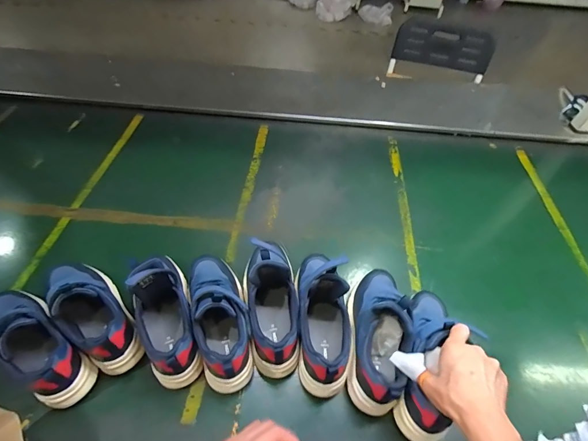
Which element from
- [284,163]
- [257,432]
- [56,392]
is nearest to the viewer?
[257,432]

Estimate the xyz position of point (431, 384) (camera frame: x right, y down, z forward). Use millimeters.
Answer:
(162, 194, 384)

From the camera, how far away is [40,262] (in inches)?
22.96

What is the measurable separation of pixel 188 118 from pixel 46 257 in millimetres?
488

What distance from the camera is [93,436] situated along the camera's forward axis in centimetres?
43.8

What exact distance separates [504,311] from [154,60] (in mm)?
1289

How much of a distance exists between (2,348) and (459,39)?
1602 mm

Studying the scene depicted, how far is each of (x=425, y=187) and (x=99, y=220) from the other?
728mm

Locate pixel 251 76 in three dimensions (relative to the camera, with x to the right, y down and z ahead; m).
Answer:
(-0.130, -0.445, 1.004)

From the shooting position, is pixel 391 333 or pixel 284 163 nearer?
pixel 391 333

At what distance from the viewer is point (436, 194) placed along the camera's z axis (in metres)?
0.784

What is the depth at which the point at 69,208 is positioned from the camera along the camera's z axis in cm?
66.5

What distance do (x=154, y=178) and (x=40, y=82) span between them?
24.23 inches

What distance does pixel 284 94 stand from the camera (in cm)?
103.1

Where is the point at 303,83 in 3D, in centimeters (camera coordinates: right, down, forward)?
(3.1, -43.1, 102.1)

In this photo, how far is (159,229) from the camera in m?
0.646

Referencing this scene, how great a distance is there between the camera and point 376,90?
1.021 m

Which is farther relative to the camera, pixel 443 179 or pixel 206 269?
pixel 443 179

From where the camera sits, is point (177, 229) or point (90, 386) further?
point (177, 229)

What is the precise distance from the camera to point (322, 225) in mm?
676

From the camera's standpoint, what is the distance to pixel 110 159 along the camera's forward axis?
30.47 inches

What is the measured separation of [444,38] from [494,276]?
1.064 meters

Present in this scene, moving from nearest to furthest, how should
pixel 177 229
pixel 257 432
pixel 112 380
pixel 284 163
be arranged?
1. pixel 257 432
2. pixel 112 380
3. pixel 177 229
4. pixel 284 163
